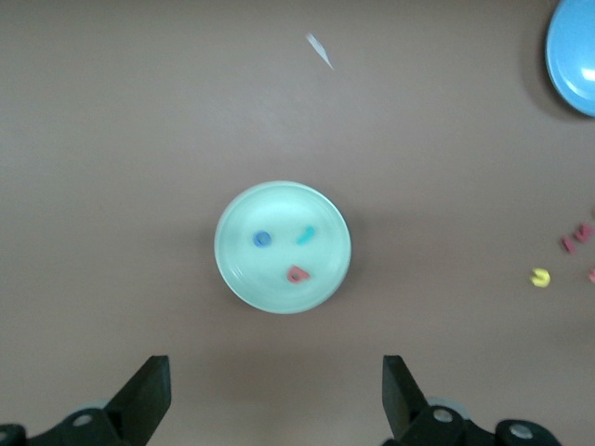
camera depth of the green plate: 55 cm
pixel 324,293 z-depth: 54 cm
